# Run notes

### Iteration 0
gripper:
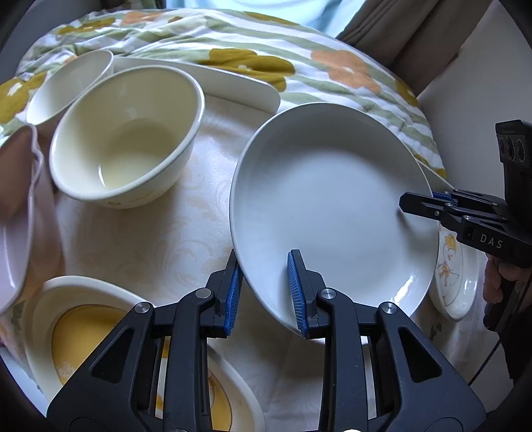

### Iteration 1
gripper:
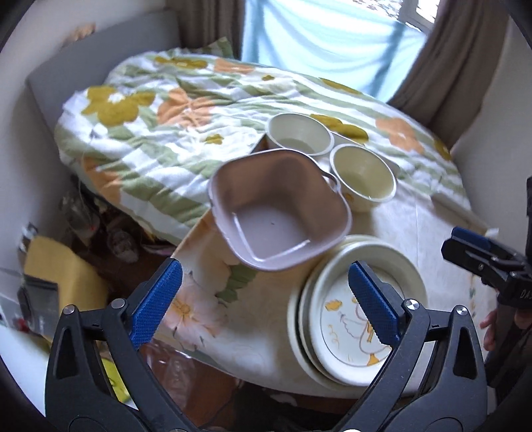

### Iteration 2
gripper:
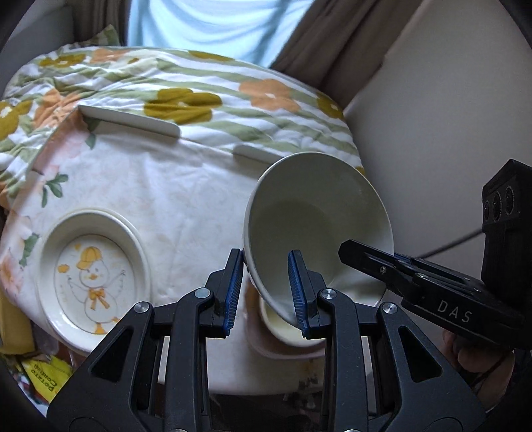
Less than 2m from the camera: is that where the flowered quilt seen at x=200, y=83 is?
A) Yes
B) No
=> A
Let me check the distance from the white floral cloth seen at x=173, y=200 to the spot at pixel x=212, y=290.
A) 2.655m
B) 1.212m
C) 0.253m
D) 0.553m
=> C
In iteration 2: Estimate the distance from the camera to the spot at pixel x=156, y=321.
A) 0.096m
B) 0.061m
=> B
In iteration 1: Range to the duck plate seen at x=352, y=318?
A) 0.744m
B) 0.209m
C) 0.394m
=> B
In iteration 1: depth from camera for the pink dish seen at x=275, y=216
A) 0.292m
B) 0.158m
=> A
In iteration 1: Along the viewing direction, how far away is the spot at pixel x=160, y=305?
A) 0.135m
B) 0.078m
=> B
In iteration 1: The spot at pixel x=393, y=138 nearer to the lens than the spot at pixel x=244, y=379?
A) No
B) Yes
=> A
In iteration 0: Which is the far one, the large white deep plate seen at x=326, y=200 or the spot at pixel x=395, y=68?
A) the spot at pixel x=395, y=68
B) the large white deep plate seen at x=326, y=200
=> A
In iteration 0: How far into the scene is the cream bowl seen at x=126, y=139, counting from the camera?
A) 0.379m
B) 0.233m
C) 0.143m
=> C
